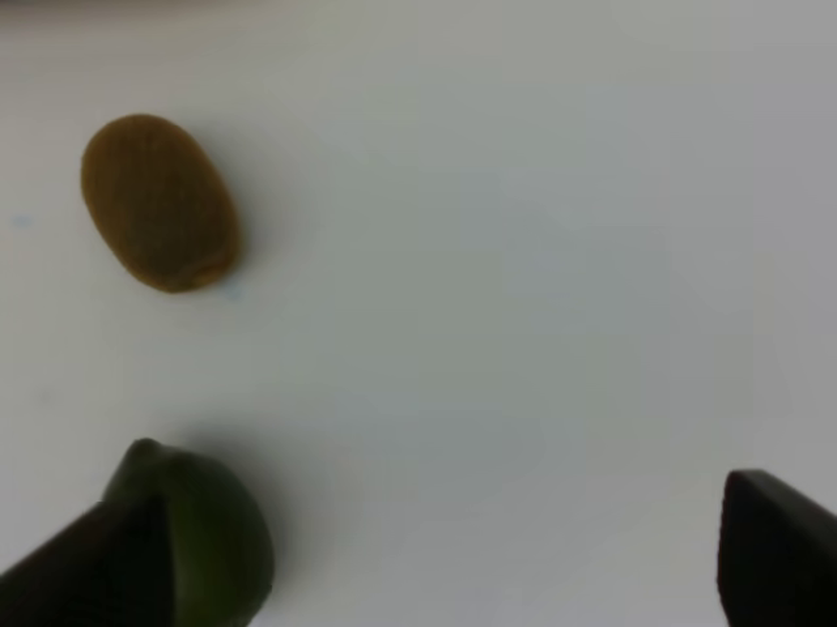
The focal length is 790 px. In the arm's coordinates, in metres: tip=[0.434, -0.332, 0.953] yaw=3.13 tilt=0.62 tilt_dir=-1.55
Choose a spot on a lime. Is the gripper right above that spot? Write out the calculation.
Lime: pixel (211, 524)
Where the gripper would land: (420, 504)
Gap right in the image ~ -0.073 m
Gap up in the image ~ -0.006 m
Image right, in the arm's axes = (cos(yaw), sin(yaw)) = (cos(3.13), sin(3.13)) = (-1.000, 0.012)
Image up, in the arm's axes = (-sin(yaw), cos(yaw)) = (-0.012, -1.000)
Move = gap right * image right + gap up * image up = -0.073 * (-1.000, 0.012) + (-0.006) * (-0.012, -1.000) = (0.073, 0.005) m
Target = tip + move = (0.434, -0.332) + (0.073, 0.005) = (0.507, -0.327) m
Length of the move = sqrt(0.073**2 + 0.005**2) = 0.073 m
Lined up (within 0.02 m)? 0.073 >= 0.02, so no
